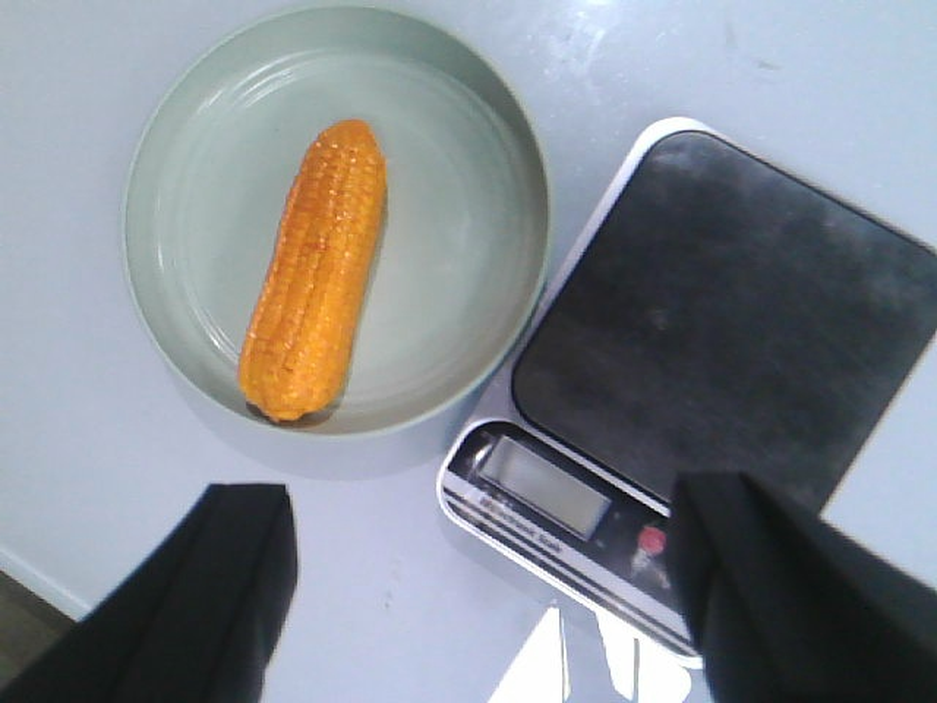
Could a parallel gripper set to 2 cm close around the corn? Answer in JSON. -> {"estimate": false}
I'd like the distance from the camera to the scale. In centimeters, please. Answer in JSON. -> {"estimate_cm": 29.7}
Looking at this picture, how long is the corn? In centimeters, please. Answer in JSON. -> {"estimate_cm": 13.5}
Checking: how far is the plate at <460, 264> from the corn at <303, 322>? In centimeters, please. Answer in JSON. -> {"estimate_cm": 7.9}
